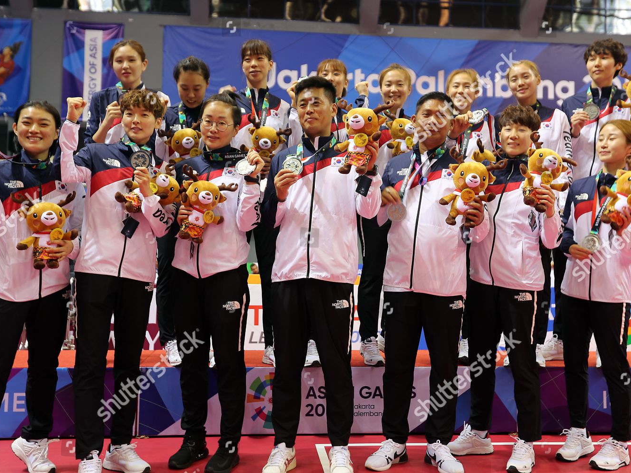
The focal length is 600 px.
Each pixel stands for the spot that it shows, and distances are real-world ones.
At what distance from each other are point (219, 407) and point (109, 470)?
3.00 ft

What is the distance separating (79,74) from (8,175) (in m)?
10.4

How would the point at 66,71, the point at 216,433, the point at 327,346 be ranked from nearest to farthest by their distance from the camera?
1. the point at 327,346
2. the point at 216,433
3. the point at 66,71

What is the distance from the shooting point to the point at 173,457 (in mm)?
3688

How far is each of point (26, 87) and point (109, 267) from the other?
36.9 feet

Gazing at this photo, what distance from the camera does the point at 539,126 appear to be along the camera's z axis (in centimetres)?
404

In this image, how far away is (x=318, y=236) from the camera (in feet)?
11.8

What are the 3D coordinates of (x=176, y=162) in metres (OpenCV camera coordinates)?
(-0.95, -0.51, 4.06)

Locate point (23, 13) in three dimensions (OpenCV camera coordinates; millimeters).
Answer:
(-6464, -4959, 13212)

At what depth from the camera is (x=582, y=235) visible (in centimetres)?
412

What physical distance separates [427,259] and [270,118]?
1767mm

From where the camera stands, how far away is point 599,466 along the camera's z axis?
152 inches

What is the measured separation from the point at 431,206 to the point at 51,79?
39.6ft

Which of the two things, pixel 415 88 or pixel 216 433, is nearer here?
pixel 216 433

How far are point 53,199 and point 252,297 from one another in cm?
362

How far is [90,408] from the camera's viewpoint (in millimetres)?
3479

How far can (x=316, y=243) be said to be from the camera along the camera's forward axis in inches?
141

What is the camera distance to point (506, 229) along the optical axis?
391 centimetres

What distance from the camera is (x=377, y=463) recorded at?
369 cm

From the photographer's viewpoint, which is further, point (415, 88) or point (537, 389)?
point (415, 88)

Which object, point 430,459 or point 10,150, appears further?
point 10,150

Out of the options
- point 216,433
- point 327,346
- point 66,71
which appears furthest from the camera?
point 66,71

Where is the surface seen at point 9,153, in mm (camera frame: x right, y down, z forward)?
(-6894, -1863, 13436)
